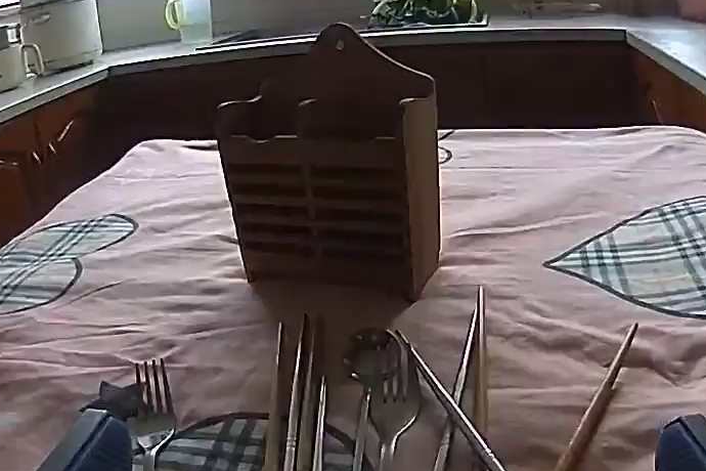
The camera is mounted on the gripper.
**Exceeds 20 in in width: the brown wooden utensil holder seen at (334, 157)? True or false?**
False

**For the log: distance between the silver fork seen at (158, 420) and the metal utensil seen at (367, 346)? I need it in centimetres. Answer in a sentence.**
Between the silver fork seen at (158, 420) and the metal utensil seen at (367, 346), the distance is 13.1 cm.

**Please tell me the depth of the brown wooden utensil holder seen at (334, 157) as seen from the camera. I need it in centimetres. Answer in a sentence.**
From the lens, the brown wooden utensil holder seen at (334, 157) is about 42.0 cm away.

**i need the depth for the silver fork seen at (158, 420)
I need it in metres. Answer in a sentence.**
The distance between the lens and the silver fork seen at (158, 420) is 0.334 m.

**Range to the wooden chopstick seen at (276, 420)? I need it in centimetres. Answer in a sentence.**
From the viewpoint of this photo, the wooden chopstick seen at (276, 420) is 32.6 cm away.

